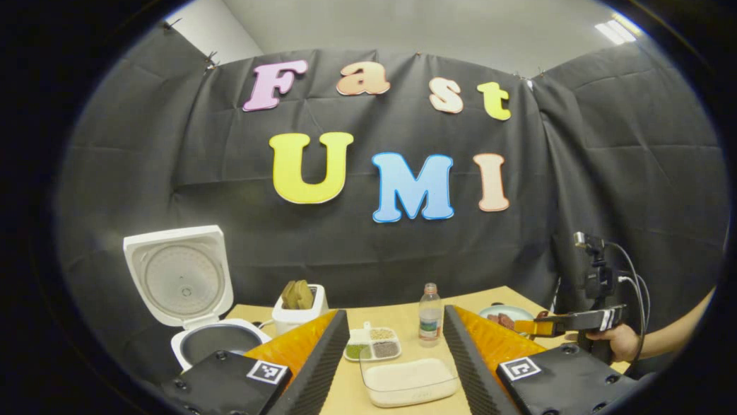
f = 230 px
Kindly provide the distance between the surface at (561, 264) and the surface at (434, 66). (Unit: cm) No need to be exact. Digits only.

136

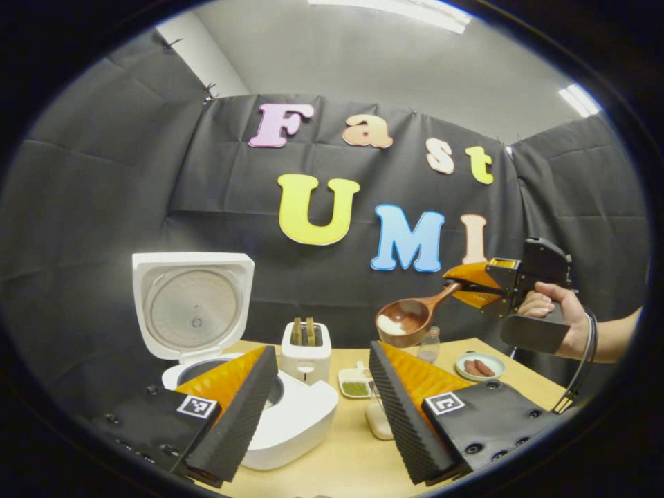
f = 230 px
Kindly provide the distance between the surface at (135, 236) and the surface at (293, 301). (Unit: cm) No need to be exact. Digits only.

76

